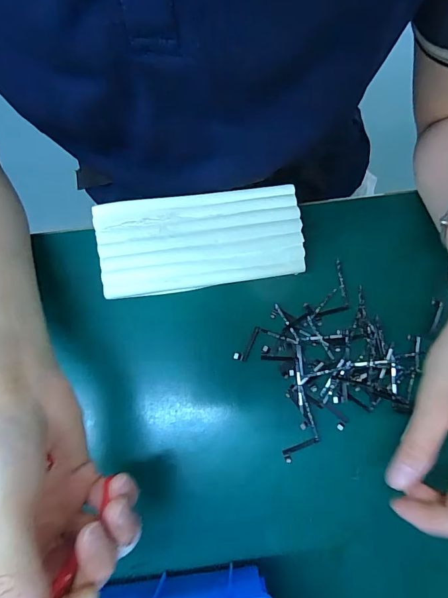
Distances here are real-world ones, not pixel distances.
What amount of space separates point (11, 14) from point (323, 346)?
0.286m

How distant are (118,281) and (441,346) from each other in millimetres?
236

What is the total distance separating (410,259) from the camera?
32.2 centimetres

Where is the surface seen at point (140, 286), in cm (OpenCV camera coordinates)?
(-6.4, -0.9, 31.3)

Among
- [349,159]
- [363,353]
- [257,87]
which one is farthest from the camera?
[349,159]

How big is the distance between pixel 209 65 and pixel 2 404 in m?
0.217

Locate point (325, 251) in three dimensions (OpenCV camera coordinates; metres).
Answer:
(0.090, -0.040, 0.327)

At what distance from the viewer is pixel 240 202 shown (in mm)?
329

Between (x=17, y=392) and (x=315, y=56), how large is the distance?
0.244 m

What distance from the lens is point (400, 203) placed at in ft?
1.091

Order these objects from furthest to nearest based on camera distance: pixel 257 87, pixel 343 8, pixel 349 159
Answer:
pixel 349 159
pixel 257 87
pixel 343 8

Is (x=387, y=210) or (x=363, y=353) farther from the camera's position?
(x=387, y=210)

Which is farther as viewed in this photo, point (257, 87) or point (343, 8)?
point (257, 87)

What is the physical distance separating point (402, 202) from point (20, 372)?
0.319m

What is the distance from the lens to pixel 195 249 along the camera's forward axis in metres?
0.320

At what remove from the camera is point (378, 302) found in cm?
31.1

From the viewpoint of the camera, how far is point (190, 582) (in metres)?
0.255

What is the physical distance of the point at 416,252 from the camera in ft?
1.063

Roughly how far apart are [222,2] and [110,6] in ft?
0.192

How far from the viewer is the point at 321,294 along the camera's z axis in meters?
0.319

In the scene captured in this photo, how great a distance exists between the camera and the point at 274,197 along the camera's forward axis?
326mm

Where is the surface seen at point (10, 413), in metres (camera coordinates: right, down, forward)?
(-0.103, 0.056, 0.196)

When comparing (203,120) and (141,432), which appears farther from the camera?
(141,432)
